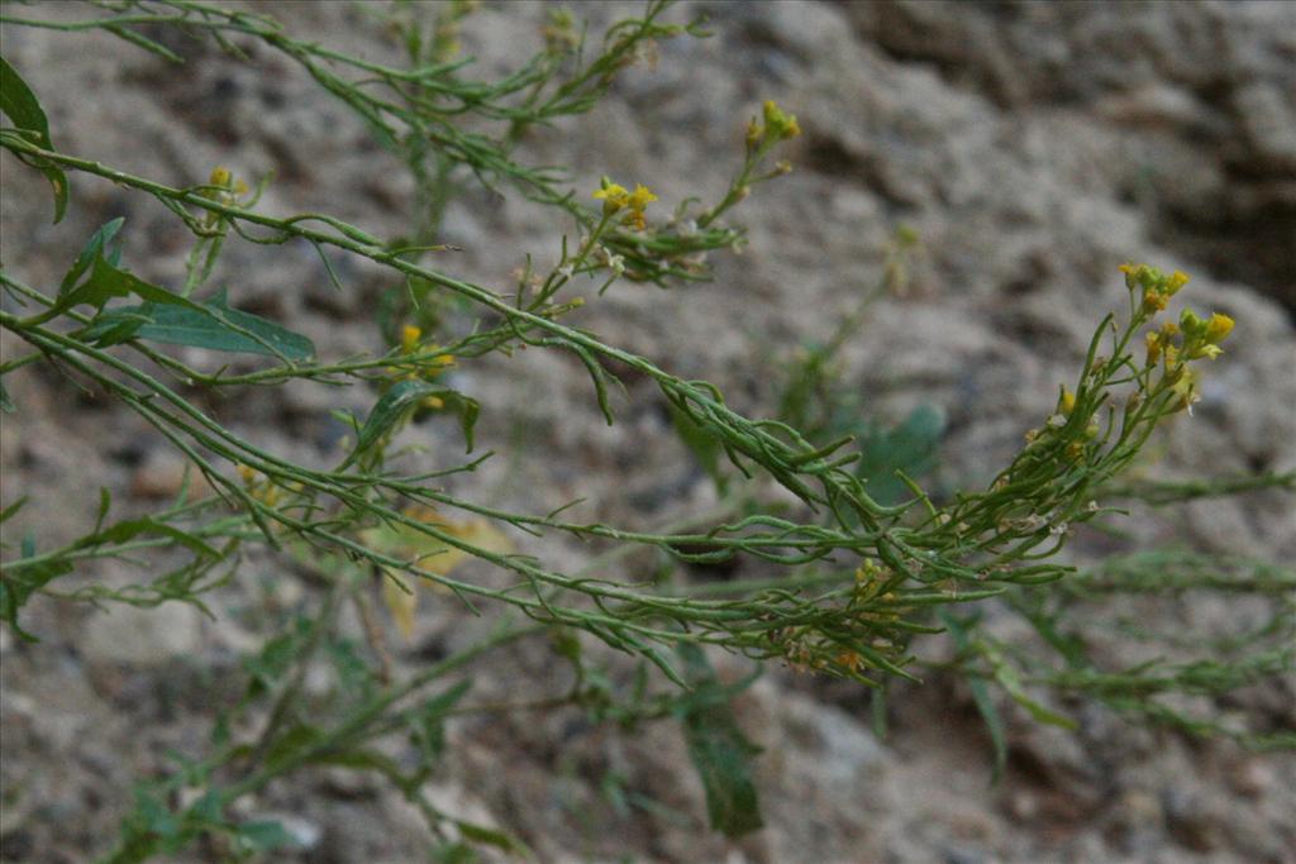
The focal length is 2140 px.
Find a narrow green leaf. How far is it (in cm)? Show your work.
Pixel: (199, 328)
Edges: (95, 320), (313, 343)
Span in the image = sqrt((313 - 95)**2 + (343 - 320)**2) = 219 px
Physical span ~ 3.0 cm
Depth = focal length * physical span / span in the image = 2140 * 3.0 / 219 = 29.3 cm
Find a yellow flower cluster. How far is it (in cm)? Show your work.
Pixel: (1173, 333)
Edges: (1146, 265), (1197, 396)
Span in the image = sqrt((1197 - 1146)**2 + (396 - 265)**2) = 141 px
Physical span ~ 1.8 cm
Depth = focal length * physical span / span in the image = 2140 * 1.8 / 141 = 27.3 cm
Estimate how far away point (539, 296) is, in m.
0.276
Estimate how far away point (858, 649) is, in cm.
27.9
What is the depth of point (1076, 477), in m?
0.271
